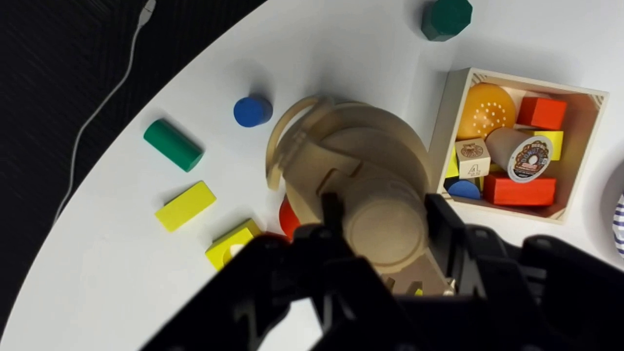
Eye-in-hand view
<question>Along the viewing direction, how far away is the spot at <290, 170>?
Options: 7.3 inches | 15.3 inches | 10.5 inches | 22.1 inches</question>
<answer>7.3 inches</answer>
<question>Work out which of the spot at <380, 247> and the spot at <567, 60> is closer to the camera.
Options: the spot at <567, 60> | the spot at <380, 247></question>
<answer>the spot at <380, 247></answer>
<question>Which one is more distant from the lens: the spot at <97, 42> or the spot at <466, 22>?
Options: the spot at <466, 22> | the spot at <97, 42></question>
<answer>the spot at <97, 42></answer>
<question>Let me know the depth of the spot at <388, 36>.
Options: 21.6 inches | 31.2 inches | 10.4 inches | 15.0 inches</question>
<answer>15.0 inches</answer>
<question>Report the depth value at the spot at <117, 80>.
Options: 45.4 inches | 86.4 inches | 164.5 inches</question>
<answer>45.4 inches</answer>
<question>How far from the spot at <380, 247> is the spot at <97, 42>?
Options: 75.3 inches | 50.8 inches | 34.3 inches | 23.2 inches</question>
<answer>50.8 inches</answer>
